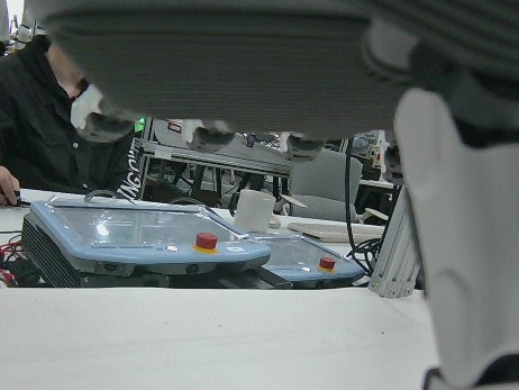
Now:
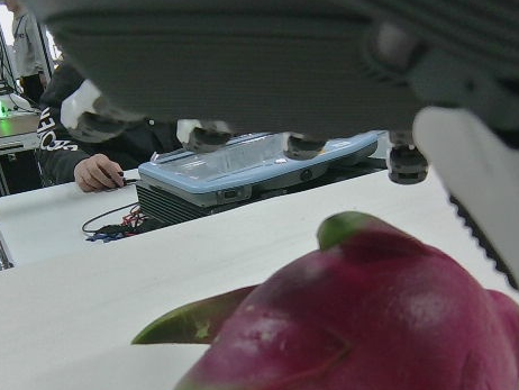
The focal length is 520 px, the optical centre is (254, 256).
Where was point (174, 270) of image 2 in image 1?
[11, 347]
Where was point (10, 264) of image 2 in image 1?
out of view
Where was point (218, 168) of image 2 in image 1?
[108, 237]
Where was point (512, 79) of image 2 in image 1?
on the gripper
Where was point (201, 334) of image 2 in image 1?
out of view
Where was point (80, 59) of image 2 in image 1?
on the gripper
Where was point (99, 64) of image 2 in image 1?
on the gripper
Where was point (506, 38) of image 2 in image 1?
on the gripper
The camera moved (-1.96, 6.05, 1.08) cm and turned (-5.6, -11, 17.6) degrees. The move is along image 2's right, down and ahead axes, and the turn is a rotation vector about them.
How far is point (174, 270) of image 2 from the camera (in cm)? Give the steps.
In image 1: (11, 347)
Lens distortion: small
Without the rotation = (11, 347) rotated by (5.6, 11, -17.6) degrees = (153, 341)
Disparity in y = 341 - 270 = 71 px
Pixels from centre = 341 - 256 = 85 px
Depth = (focal length × move down - pixels from centre × move ahead) / disparity = (520 × 6.05 - 85 × 1.08) / 71 = (3146 - 91.8) / 71 = 3054.2 / 71 = 43.0 cm
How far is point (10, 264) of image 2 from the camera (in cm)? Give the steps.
In image 1: out of view, so can't triangulate
Estimated depth ≈ 70.7 cm
